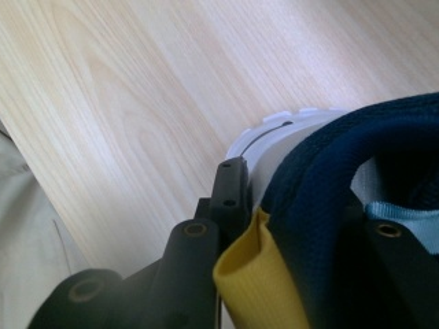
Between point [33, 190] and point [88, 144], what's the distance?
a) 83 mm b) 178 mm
b
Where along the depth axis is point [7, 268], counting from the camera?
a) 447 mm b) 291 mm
b
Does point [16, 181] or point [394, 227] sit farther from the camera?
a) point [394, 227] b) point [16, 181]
b
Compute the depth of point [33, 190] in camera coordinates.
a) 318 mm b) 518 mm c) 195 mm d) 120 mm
a
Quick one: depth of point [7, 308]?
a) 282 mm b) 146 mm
a
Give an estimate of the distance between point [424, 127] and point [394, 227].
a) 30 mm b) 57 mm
a
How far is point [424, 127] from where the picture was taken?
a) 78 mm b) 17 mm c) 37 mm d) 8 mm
a
